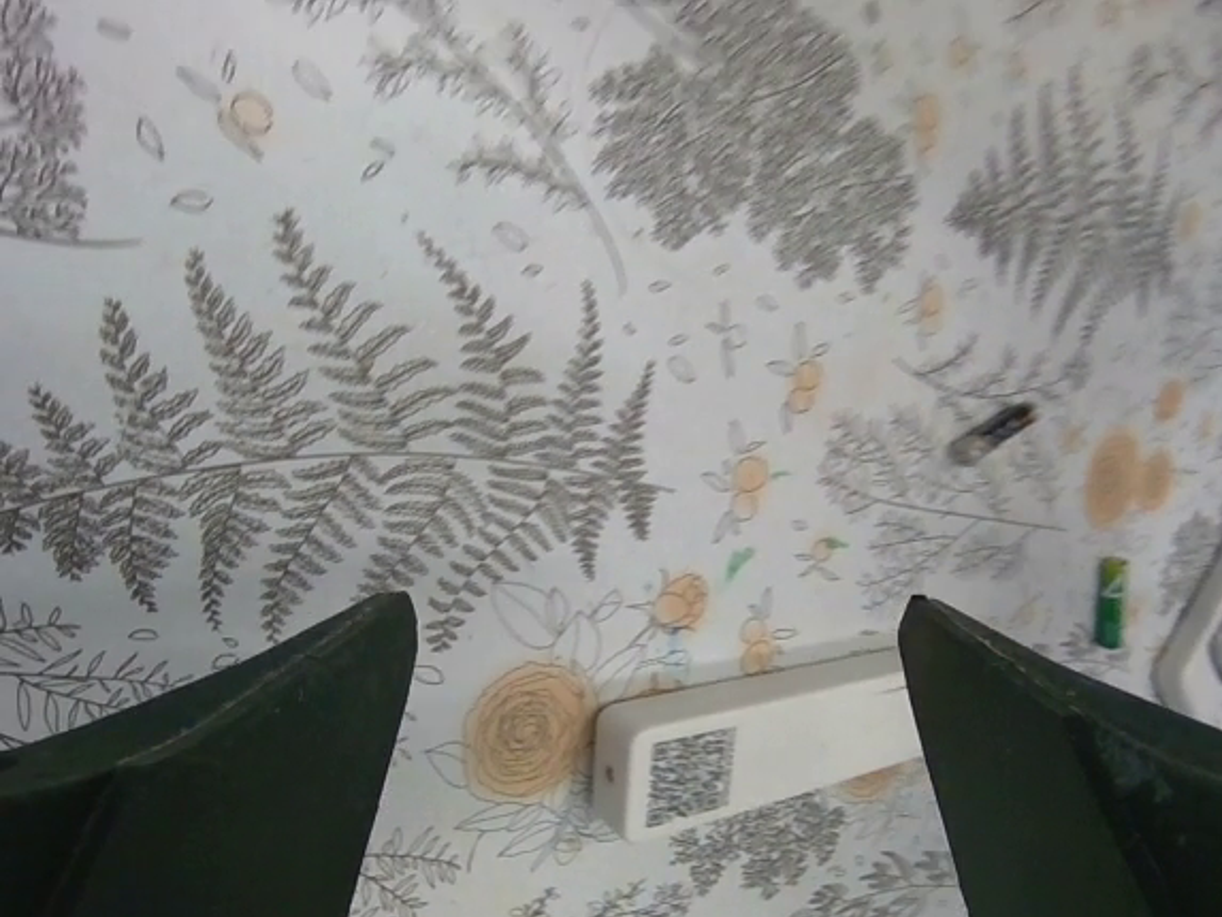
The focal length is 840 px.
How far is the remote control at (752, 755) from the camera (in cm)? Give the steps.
True size ≈ 3.9 cm
Edge pixels: (734, 678), (764, 804)
Apparent size = √((764 - 734)² + (804 - 678)²) = 130 px
Distance from the camera = focal length × true size / apparent size = 840 × 3.9 / 130 = 25.2 cm
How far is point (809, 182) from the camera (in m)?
0.247
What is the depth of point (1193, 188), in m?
0.370
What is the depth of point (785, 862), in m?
0.299
